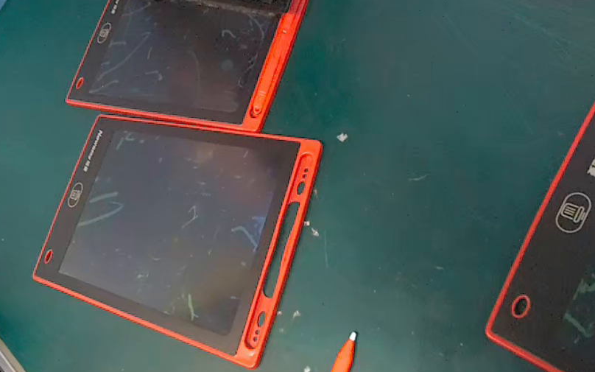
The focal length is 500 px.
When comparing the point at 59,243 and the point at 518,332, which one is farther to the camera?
the point at 59,243

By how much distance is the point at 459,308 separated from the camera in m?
0.270

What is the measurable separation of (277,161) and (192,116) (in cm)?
9.3

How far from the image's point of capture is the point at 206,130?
0.386 m

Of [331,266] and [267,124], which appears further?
[267,124]

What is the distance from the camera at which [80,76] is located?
47.8cm

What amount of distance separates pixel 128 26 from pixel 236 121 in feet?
0.597

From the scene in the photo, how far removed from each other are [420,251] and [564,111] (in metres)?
0.106

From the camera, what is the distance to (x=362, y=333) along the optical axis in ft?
0.933

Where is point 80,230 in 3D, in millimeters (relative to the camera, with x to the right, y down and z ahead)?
(-182, 35, 402)

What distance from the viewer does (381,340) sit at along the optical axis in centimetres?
27.9

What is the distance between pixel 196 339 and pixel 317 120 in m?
0.162

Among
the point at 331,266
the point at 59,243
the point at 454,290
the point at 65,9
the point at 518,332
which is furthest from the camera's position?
the point at 65,9

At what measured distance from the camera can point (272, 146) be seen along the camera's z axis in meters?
0.356

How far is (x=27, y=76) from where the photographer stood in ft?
1.701

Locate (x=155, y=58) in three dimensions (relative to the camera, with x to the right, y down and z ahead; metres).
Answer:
(-0.128, -0.105, 0.443)

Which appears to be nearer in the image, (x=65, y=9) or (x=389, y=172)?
(x=389, y=172)

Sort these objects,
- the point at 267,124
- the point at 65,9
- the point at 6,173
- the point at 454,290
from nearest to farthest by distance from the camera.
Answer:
the point at 454,290 < the point at 267,124 < the point at 6,173 < the point at 65,9

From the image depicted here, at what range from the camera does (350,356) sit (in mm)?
280

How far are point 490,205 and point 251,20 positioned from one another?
0.236 m

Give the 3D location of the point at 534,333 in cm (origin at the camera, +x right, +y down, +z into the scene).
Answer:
(11.7, 6.9, 25.1)

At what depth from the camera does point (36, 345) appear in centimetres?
37.6

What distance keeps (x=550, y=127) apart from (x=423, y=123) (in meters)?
0.069
